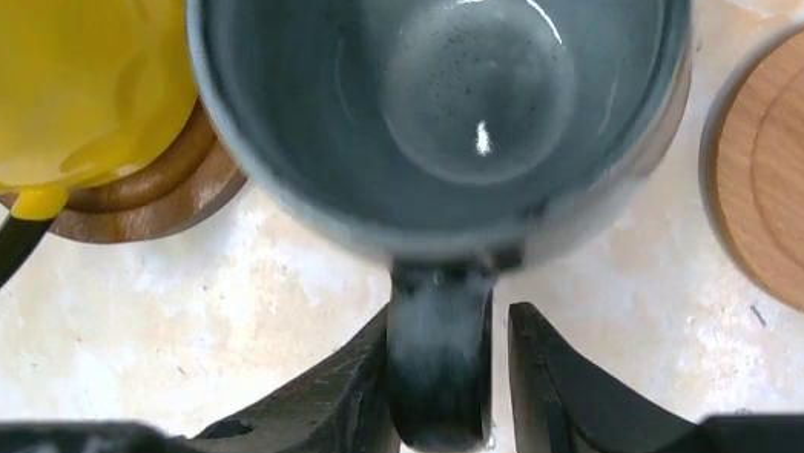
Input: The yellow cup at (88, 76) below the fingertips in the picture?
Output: no
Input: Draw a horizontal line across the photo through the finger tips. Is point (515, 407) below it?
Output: yes
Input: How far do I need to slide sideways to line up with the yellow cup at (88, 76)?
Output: 3.3 inches to the left
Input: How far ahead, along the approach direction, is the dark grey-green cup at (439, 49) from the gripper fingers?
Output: about 1.0 inches
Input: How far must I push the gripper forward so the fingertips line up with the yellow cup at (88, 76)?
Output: about 1.3 inches
